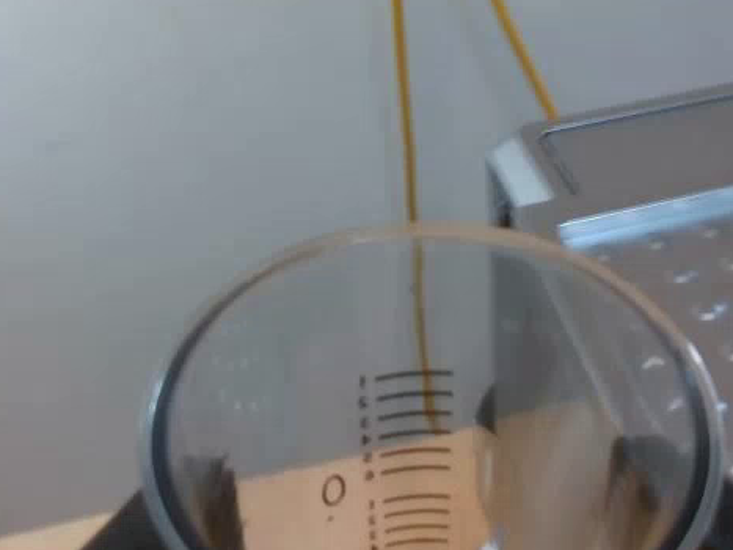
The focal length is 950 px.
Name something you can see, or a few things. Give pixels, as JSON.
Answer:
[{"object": "glass", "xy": [426, 440]}]

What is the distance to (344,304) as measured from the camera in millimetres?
114

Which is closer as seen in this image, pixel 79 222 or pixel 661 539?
pixel 661 539

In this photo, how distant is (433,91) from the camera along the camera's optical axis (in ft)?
3.373

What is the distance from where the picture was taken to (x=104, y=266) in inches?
41.97

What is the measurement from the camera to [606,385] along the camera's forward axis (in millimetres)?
110

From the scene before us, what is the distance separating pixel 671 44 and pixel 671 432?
1.037 meters

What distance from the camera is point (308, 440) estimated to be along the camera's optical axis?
0.397 ft

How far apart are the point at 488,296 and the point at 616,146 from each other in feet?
0.810

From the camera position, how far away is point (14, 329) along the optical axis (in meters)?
1.093

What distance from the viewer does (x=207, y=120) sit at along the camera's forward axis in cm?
99.9

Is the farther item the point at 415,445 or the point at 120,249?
the point at 120,249

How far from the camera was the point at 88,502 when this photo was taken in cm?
128.3

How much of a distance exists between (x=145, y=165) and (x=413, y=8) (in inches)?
12.67

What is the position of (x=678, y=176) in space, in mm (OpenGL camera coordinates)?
(107, 34, -324)

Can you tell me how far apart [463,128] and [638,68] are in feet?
0.676

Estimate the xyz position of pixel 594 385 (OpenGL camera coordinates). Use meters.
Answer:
(0.027, -0.013, -0.111)
